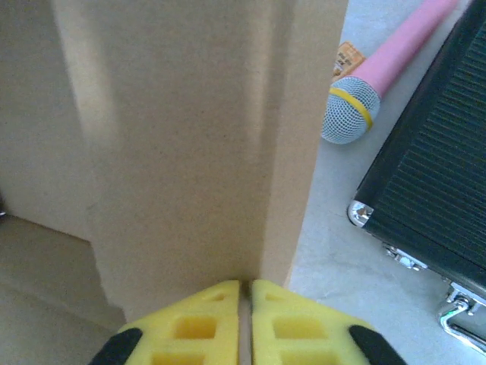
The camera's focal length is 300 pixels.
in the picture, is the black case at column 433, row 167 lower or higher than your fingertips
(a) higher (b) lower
a
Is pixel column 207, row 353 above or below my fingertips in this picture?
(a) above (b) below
b
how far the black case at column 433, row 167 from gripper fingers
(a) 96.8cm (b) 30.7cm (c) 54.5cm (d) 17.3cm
d
